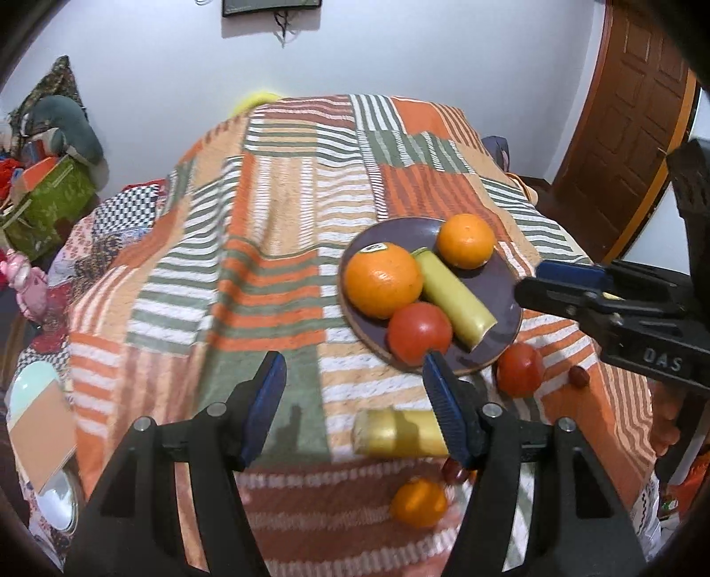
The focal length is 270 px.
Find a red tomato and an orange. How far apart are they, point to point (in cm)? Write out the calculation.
Red tomato: at (420, 327), depth ≈ 19.3 cm
Orange: at (383, 279), depth ≈ 21.4 cm
Offset across the image ≈ 4.4 cm
Depth offset = 21.4 - 19.3 = 2.1 cm
Total distance = √(offset across the image² + depth offset²) = √(4.4² + 2.1²) = 4.9 cm
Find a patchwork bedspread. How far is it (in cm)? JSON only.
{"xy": [205, 269], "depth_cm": 27.4}
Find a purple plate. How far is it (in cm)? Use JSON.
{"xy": [491, 283], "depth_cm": 27.7}
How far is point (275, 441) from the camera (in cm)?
17.2
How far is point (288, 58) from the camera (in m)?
0.841
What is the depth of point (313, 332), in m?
0.232
